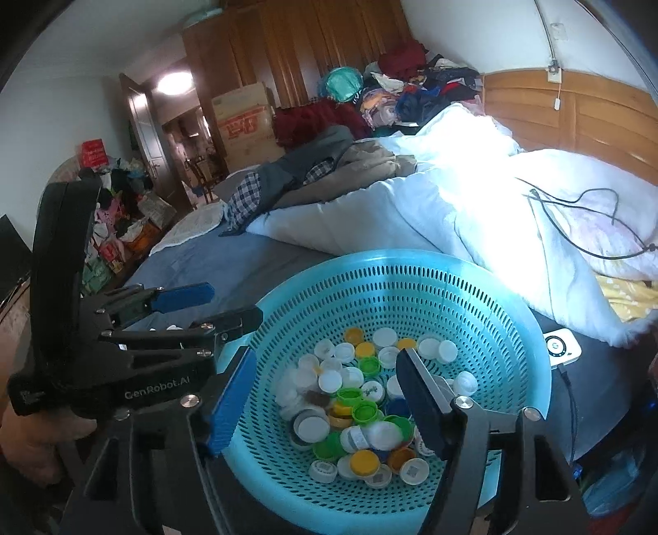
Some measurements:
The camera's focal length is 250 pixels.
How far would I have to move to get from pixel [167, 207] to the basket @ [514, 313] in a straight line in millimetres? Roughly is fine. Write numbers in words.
Two thousand three hundred fifty-four millimetres
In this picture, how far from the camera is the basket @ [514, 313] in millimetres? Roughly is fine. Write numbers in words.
Two hundred twenty-one millimetres
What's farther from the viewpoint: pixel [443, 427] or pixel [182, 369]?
Pixel [182, 369]
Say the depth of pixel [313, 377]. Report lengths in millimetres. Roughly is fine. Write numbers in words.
Three hundred fourteen millimetres
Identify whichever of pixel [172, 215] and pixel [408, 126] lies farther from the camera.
Pixel [172, 215]
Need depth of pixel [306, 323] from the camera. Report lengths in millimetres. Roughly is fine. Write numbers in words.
Three hundred seventy-two millimetres
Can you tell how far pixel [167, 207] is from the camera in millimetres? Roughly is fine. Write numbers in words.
One thousand eight hundred twenty-seven millimetres
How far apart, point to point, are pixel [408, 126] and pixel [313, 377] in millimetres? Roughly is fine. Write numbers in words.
One thousand four hundred sixty-nine millimetres
